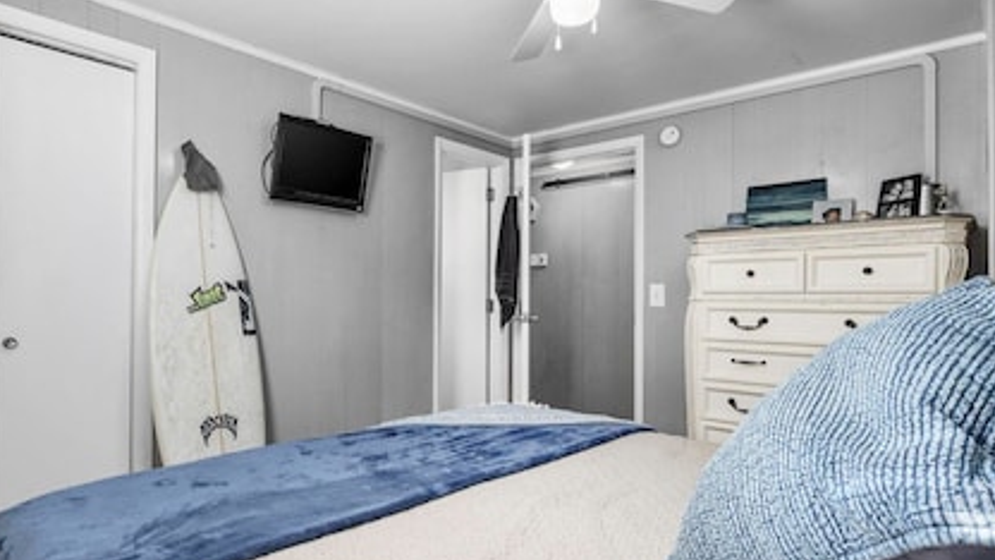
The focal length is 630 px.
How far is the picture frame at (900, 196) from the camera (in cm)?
293.9
